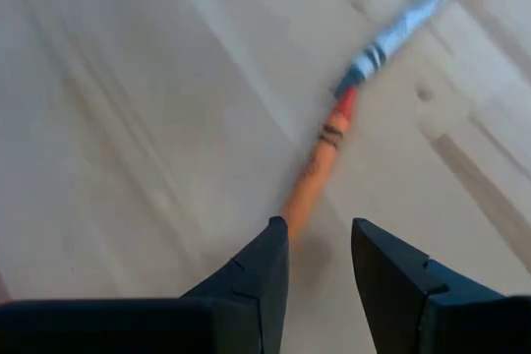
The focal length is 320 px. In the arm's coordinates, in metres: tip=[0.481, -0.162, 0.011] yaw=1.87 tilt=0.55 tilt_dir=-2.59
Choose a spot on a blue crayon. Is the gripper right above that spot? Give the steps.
Blue crayon: at (372, 58)
Going straight down, the gripper lands at: (327, 231)
Gap right in the image ≈ 0.018 m
Gap up in the image ≈ 0.067 m
Image right, in the arm's axes = (cos(yaw), sin(yaw)) = (cos(1.87), sin(1.87)) = (-0.295, 0.956)
Image up, in the arm's axes = (-sin(yaw), cos(yaw)) = (-0.956, -0.295)
Move = gap right × image right + gap up × image up = 0.018 × (-0.295, 0.956) + 0.067 × (-0.956, -0.295) = (-0.069, -0.003) m
Target = tip + move = (0.481, -0.162) + (-0.069, -0.003) = (0.412, -0.165) m
Length of the move = √((-0.069)² + (-0.003)²) = 0.069 m
Lined up (within 0.02 m)? 0.069 ≥ 0.02, so no
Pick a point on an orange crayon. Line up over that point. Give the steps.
Orange crayon: at (300, 205)
Going straight down, the gripper lands at: (327, 231)
Gap right in the image ≈ -0.009 m
Gap up in the image ≈ 0.010 m
Image right, in the arm's axes = (cos(yaw), sin(yaw)) = (cos(1.87), sin(1.87)) = (-0.295, 0.956)
Image up, in the arm's axes = (-sin(yaw), cos(yaw)) = (-0.956, -0.295)
Move = gap right × image right + gap up × image up = -0.009 × (-0.295, 0.956) + 0.010 × (-0.956, -0.295) = (-0.007, -0.012) m
Target = tip + move = (0.481, -0.162) + (-0.007, -0.012) = (0.474, -0.174) m
Length of the move = √((-0.007)² + (-0.012)²) = 0.014 m
Lined up already (within 0.02 m)? 0.014 < 0.02, so yes
